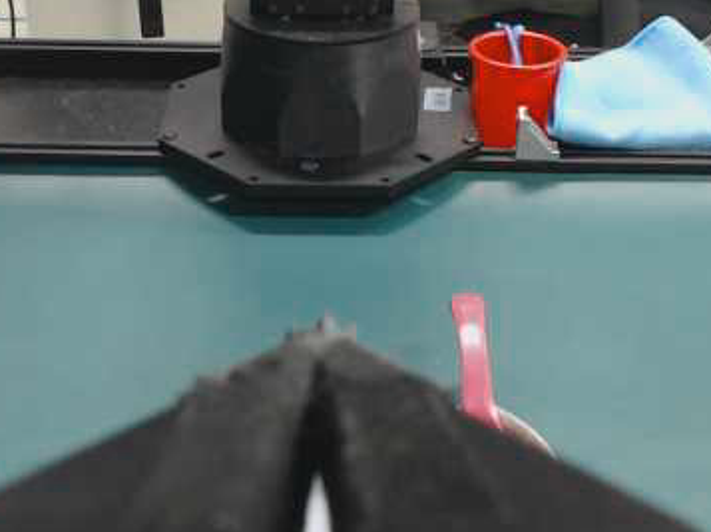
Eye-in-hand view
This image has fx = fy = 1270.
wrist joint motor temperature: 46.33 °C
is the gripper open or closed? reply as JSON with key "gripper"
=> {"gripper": "closed"}
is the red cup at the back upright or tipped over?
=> Upright.
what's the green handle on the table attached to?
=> The handle is pink, not green.
What is the Euclidean distance between the spot at (116, 531) and the spot at (474, 357)?
=> 445 mm.
How far away from the viewer does the spot at (34, 192) sit?
=> 733 mm.
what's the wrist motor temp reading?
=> The wrist joint motor temperature reads 46.33 °C.
